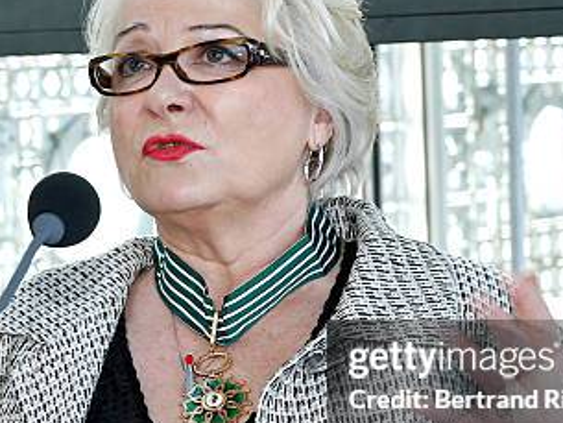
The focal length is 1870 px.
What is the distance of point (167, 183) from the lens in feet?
7.39

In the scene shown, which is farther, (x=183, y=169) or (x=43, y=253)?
(x=43, y=253)

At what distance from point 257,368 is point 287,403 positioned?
0.12 meters

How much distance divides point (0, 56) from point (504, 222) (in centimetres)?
91

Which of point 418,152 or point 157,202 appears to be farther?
point 418,152

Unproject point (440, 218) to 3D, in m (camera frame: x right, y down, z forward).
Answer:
(0.24, 0.01, 2.90)

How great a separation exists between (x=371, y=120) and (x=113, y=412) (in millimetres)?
513

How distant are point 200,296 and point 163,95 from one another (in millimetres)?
261

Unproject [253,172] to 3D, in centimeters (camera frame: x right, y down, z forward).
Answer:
(-3, -5, 227)

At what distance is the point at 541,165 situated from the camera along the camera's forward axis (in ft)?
9.23

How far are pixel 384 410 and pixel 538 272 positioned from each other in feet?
2.26

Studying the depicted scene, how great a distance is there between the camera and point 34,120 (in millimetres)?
3307

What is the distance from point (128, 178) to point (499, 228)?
2.45 ft

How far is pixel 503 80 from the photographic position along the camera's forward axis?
280 cm

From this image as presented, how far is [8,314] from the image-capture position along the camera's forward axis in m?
2.37

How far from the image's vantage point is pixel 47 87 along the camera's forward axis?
10.6 ft

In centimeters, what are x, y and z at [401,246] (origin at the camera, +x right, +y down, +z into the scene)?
(15, 4, 232)

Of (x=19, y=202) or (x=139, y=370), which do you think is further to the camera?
(x=19, y=202)

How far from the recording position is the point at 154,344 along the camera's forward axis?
2347mm

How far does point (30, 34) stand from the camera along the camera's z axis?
3103 mm

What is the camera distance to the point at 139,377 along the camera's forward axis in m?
2.30
